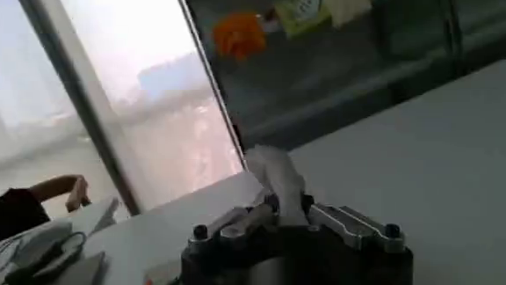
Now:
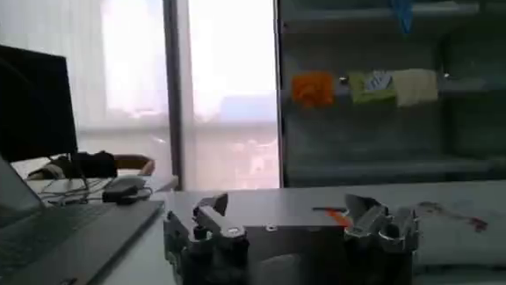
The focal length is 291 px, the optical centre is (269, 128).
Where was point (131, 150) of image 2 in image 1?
[52, 173]
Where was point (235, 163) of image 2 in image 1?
[180, 142]
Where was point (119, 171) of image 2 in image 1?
[43, 204]
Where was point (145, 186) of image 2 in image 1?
[73, 232]
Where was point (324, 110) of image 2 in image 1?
[256, 54]
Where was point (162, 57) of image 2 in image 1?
[38, 48]
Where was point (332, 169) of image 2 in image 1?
[288, 116]
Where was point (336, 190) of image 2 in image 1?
[315, 148]
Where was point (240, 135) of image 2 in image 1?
[174, 111]
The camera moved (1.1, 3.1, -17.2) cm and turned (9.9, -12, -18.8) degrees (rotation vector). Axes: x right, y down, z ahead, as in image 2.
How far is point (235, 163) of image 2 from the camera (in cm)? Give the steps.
Same point in image 1: (180, 142)
Lens distortion: small
Corrected for the turn = (180, 142) rotated by (-9.9, 12, 18.8) degrees = (234, 172)
Disparity in y = 172 − 163 = 9 px, too small to triangulate
Depth by eye ≈ 189.2 cm
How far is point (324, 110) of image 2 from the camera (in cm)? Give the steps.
Same point in image 1: (256, 54)
Lens distortion: small
Corrected for the turn = (256, 54) rotated by (-9.9, 12, 18.8) degrees = (332, 114)
Disparity in x = 332 − 324 = 8 px, too small to triangulate
Depth by eye ≈ 164.6 cm
